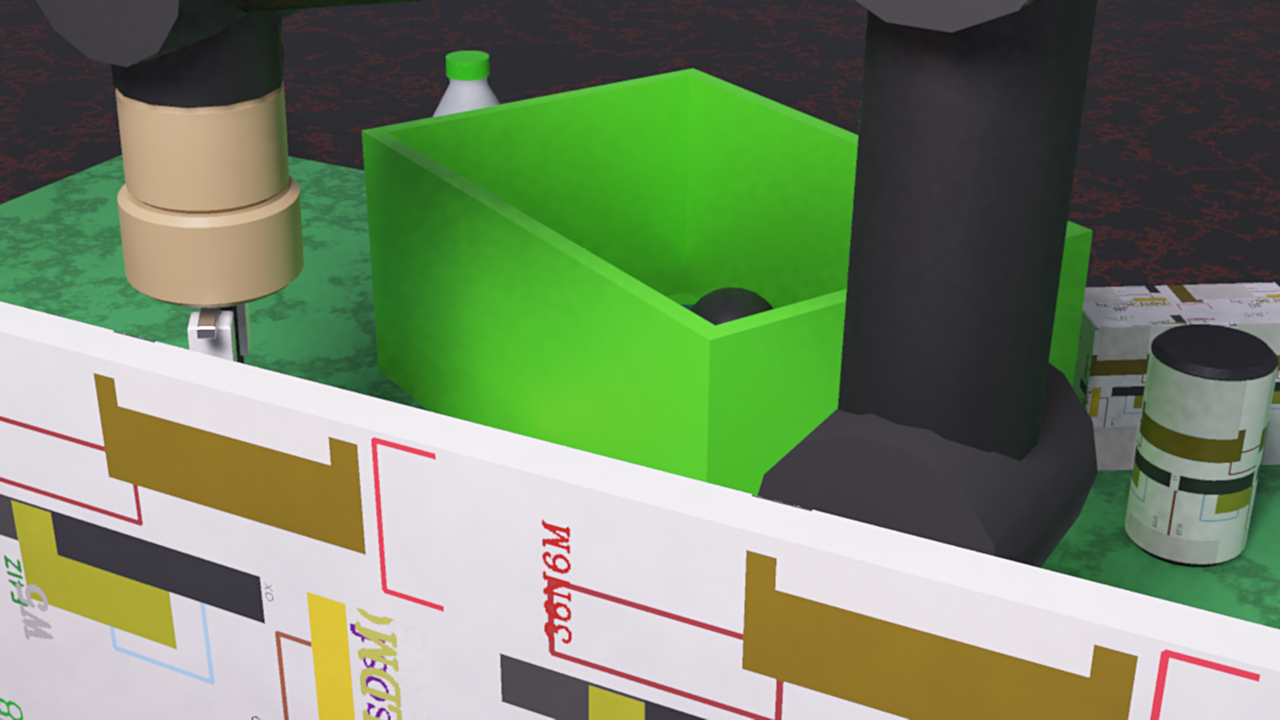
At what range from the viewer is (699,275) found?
1269 millimetres

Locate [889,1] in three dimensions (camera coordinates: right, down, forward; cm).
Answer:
(7.8, -11.2, 53.9)

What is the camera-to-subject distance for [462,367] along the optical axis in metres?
1.060

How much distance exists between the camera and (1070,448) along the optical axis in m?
0.655

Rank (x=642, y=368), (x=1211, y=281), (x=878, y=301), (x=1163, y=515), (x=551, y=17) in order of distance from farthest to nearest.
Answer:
1. (x=551, y=17)
2. (x=1211, y=281)
3. (x=1163, y=515)
4. (x=642, y=368)
5. (x=878, y=301)

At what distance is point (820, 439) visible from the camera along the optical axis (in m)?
0.615

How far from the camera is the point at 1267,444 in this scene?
1.051 metres

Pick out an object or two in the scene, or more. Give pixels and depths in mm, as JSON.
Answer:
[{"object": "can", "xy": [1200, 444], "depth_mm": 918}]

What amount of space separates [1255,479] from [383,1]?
545 mm

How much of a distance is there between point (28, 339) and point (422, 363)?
0.478 metres

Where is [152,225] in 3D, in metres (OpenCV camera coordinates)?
(-0.221, -0.061, 0.779)

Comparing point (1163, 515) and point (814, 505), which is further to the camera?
point (1163, 515)

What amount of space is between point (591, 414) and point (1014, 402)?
1.183ft

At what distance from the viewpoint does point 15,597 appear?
70.7cm

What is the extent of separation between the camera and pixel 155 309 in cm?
126.5

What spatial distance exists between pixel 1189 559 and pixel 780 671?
488 mm

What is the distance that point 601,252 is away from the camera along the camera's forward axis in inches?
48.51
